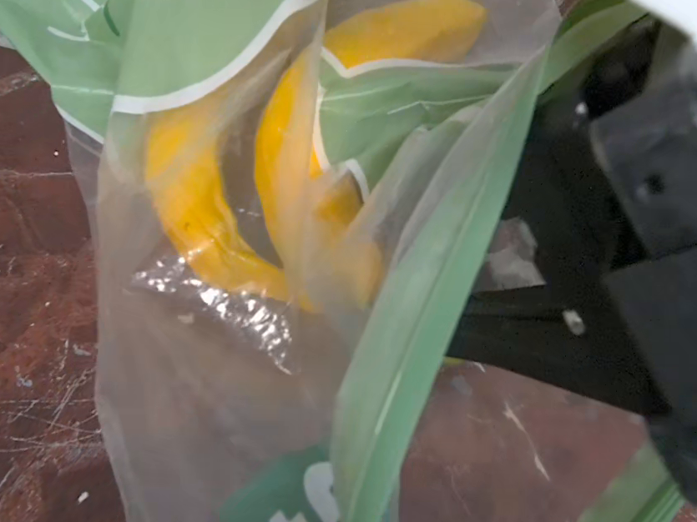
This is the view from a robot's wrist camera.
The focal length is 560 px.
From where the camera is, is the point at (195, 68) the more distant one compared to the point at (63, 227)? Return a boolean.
false
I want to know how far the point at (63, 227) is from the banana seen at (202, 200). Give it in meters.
0.073 metres
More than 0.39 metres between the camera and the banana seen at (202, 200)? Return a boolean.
false
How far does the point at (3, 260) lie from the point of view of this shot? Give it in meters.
0.228 metres
